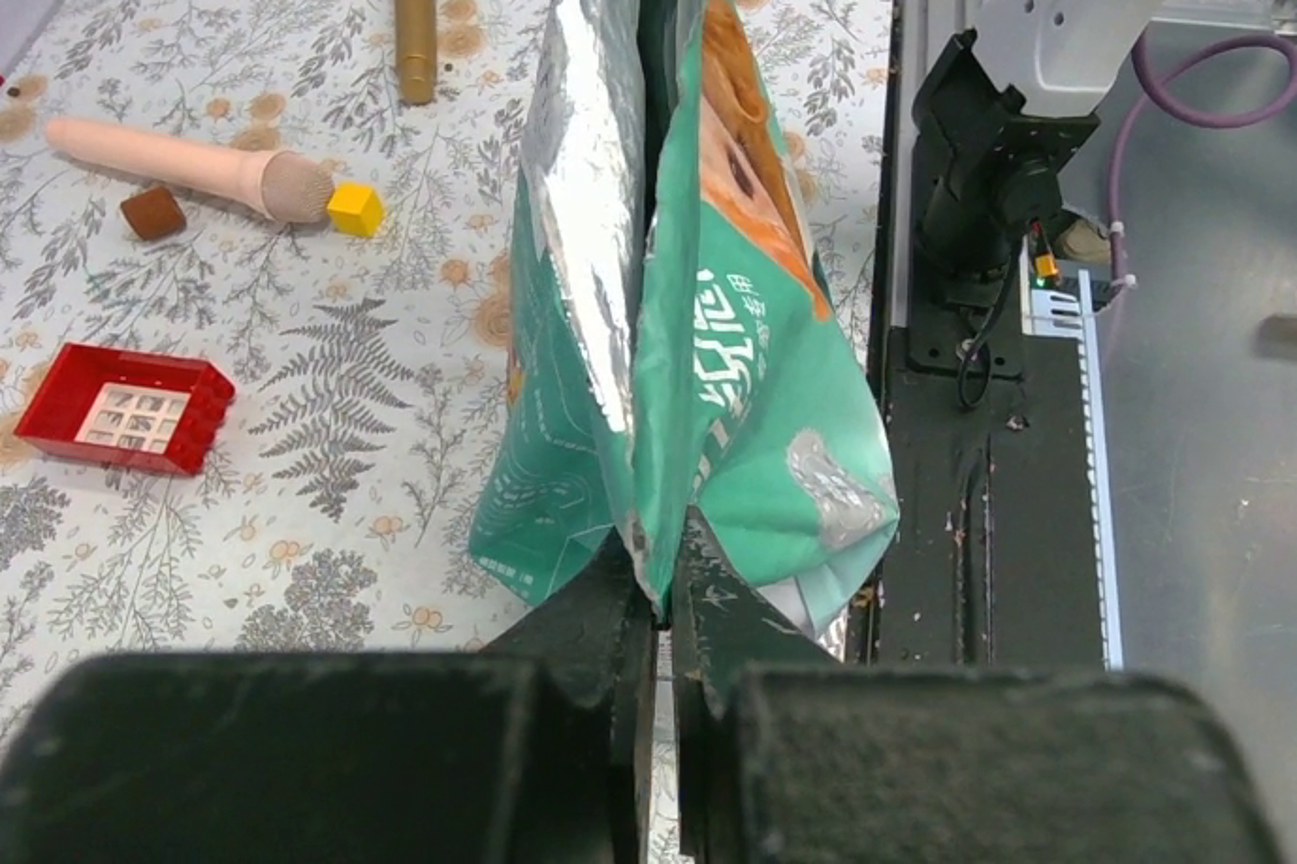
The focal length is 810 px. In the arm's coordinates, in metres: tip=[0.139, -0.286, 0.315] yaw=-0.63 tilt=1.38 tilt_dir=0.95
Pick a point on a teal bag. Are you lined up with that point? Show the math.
Teal bag: at (720, 375)
Spot straight below the gripper: (664, 522)
Offset right in the image ≈ 0.011 m
Offset up in the image ≈ 0.030 m
Image right, in the arm's axes = (cos(yaw), sin(yaw)) = (cos(-0.63), sin(-0.63)) = (0.808, -0.589)
Image up, in the arm's axes = (-sin(yaw), cos(yaw)) = (0.589, 0.808)
Move = offset right × image right + offset up × image up = 0.011 × (0.808, -0.589) + 0.030 × (0.589, 0.808) = (0.027, 0.018) m
Target = tip + move = (0.139, -0.286) + (0.027, 0.018) = (0.166, -0.268) m
Length of the move = √(0.027² + 0.018²) = 0.032 m
Lined up (within 0.02 m)? 0.032 ≥ 0.02, so no
